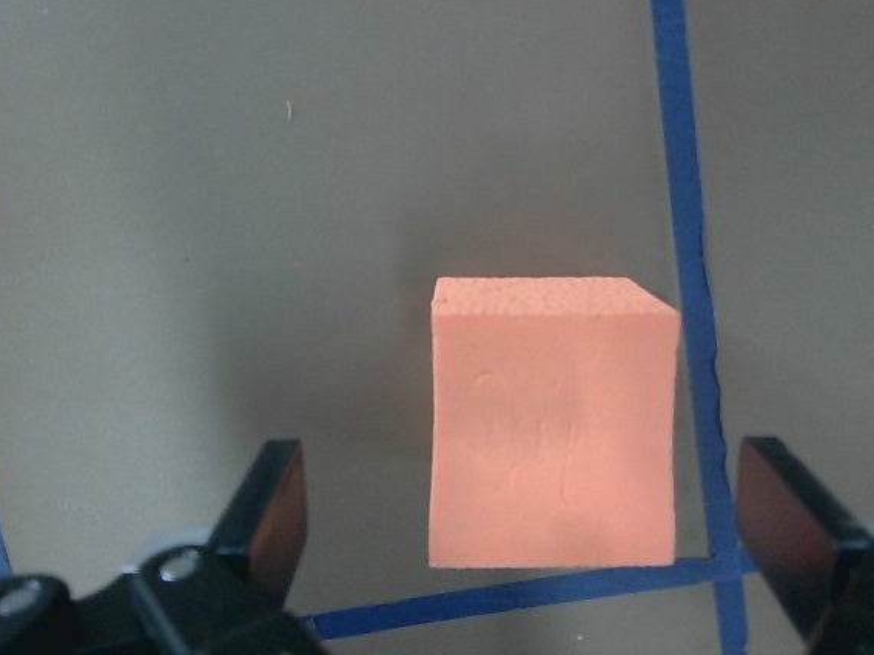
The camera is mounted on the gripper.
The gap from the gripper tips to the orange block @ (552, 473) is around 18 millimetres.
